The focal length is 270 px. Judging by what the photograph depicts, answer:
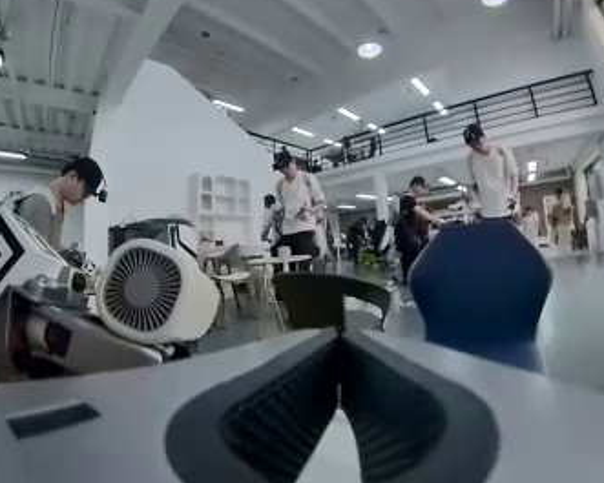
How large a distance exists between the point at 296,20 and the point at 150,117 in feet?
13.292

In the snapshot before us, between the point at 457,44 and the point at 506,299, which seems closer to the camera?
the point at 506,299

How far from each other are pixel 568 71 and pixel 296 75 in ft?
22.462

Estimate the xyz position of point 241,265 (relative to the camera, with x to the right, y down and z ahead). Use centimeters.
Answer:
(-72.1, 29.0, 333.9)

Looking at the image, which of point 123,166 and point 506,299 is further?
point 123,166

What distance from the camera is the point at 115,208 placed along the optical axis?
310.6cm

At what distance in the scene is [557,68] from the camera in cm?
330.3

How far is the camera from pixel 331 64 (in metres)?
6.555

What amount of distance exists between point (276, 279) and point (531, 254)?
36.70 inches

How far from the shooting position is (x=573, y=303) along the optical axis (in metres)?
1.933

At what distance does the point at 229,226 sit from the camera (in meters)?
4.517

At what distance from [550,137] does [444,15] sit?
11.919ft

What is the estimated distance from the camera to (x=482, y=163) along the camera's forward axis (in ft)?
6.729

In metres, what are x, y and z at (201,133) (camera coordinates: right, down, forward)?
(-1.662, -1.679, 4.151)

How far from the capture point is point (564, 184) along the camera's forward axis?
472.4cm

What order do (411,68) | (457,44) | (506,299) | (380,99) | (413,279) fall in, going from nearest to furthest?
(506,299)
(413,279)
(457,44)
(411,68)
(380,99)

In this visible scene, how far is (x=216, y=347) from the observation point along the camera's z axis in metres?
2.195

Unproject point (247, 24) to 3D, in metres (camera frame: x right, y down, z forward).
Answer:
(-1.416, -4.806, 5.046)

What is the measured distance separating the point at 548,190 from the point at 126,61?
8267 mm

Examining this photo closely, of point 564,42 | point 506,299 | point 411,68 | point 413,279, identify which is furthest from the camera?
point 411,68

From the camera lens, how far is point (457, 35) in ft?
14.649

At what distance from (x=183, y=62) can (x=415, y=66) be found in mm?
5908
